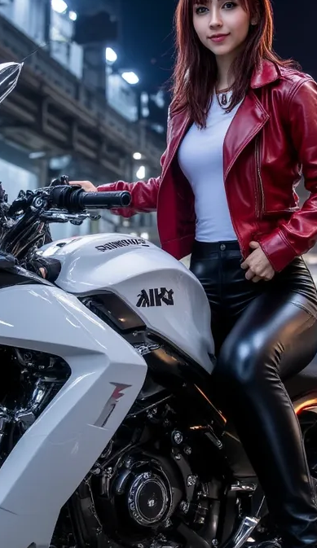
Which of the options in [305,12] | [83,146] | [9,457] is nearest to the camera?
[9,457]

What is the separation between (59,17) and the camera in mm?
2005

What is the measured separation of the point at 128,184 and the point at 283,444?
0.91 meters

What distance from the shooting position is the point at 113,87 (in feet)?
13.3

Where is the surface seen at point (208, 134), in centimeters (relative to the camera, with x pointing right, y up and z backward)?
(13, 35, -176)

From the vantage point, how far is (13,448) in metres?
1.29

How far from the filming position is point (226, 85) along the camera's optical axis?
1.82 metres

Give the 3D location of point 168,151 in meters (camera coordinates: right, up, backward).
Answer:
(0.03, 0.33, -1.85)

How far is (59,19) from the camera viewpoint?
1.98 meters

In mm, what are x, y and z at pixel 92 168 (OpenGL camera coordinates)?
(-408, 650, -4303)

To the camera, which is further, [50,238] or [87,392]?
[50,238]

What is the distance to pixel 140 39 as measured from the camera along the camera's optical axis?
449cm

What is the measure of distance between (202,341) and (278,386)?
21 cm

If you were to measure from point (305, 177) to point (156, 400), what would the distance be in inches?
25.0

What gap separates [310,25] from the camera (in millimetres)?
4894

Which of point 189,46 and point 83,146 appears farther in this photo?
point 83,146

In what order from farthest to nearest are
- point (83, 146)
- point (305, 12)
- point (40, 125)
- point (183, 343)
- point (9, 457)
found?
point (305, 12) → point (83, 146) → point (40, 125) → point (183, 343) → point (9, 457)

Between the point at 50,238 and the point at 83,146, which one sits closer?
the point at 50,238

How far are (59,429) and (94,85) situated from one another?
9.22ft

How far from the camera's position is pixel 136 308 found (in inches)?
58.2

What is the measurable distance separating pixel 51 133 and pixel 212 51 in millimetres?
1709

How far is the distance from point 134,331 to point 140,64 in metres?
3.19

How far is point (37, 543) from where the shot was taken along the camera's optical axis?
51.5 inches
